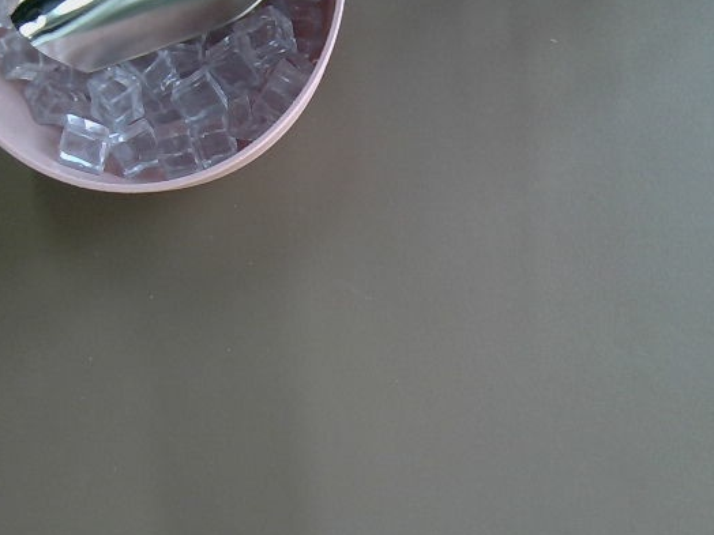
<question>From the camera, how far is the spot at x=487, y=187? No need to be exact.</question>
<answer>39 cm</answer>
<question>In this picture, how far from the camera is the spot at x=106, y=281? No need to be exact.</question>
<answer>39 cm</answer>
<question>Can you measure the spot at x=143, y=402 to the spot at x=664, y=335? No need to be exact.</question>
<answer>32 cm</answer>
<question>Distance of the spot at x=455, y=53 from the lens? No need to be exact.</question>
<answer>40 cm</answer>
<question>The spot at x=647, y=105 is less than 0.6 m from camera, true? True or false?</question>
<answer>true</answer>
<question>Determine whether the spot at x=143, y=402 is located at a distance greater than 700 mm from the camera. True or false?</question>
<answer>false</answer>
